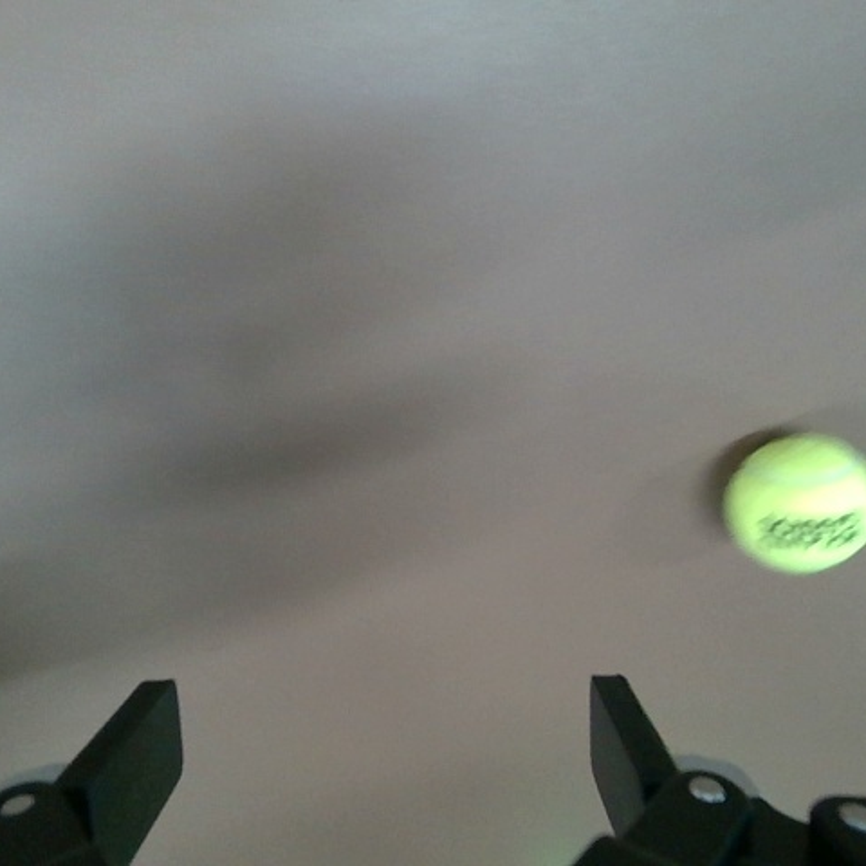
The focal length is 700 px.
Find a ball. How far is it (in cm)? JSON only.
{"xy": [805, 502], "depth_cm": 33.8}
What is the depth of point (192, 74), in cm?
29.0
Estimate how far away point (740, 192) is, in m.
0.32
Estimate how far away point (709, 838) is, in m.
0.09
